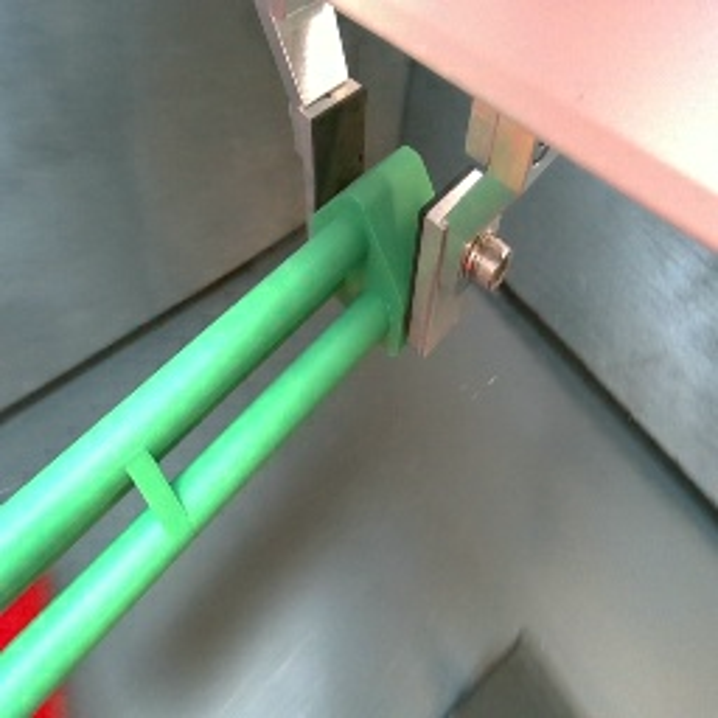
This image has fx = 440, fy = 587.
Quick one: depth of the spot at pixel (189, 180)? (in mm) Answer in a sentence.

That's 245mm.

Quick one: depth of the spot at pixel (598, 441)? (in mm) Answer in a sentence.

That's 234mm.

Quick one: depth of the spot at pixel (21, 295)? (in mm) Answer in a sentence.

That's 215mm.

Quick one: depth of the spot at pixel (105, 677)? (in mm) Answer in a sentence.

That's 177mm.

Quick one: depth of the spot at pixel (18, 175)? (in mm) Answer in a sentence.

That's 208mm.

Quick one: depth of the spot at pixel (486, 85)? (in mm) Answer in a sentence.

That's 63mm.

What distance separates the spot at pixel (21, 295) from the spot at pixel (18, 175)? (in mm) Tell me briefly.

Estimated: 43mm.

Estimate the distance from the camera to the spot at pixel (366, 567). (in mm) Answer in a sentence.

That's 201mm.

